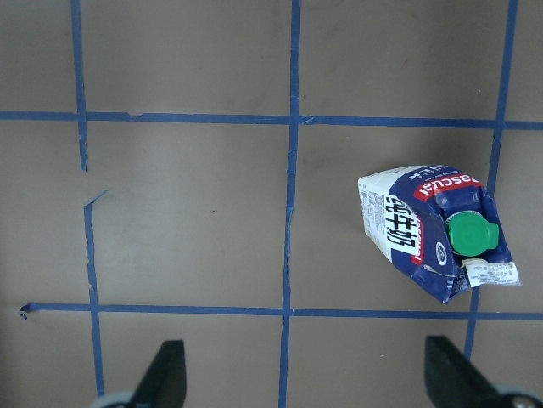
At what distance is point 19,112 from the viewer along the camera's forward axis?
0.455 m

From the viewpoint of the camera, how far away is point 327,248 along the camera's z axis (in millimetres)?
486

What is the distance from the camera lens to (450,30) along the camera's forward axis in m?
0.435

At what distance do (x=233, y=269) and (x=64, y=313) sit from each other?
0.741 feet

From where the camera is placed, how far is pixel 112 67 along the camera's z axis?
445 mm

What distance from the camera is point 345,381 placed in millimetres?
523

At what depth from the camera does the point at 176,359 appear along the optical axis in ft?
0.434

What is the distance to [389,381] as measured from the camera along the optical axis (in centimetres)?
52.3

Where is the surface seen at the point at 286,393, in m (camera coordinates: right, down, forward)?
(0.017, 0.252, 0.527)

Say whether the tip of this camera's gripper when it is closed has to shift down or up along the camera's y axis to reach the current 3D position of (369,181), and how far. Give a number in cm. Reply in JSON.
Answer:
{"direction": "up", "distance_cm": 8.2}

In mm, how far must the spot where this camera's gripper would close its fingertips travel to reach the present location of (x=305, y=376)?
402

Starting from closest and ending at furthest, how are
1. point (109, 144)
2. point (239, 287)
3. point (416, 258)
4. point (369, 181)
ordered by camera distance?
1. point (416, 258)
2. point (369, 181)
3. point (109, 144)
4. point (239, 287)

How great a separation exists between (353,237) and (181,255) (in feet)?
0.700

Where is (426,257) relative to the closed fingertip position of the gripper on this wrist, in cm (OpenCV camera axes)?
(11.3, -1.4, 16.1)

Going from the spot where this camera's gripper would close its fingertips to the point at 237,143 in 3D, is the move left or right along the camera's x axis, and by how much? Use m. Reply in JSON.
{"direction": "left", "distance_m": 0.054}

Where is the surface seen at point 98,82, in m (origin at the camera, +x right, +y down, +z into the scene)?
(-0.198, -0.138, 0.448)

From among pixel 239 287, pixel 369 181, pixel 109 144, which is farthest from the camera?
pixel 239 287

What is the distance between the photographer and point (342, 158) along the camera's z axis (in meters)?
0.464

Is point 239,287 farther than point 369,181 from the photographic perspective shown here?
Yes

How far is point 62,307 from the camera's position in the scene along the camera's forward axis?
1.652 feet

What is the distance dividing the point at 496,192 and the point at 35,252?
1.865ft

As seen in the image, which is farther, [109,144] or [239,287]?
[239,287]

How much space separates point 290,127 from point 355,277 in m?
0.202

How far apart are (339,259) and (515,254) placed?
0.218 metres

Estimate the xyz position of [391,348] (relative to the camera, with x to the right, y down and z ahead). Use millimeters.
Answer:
(154, 188, 513)

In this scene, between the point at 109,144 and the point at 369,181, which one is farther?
the point at 109,144

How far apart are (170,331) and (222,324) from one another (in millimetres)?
69
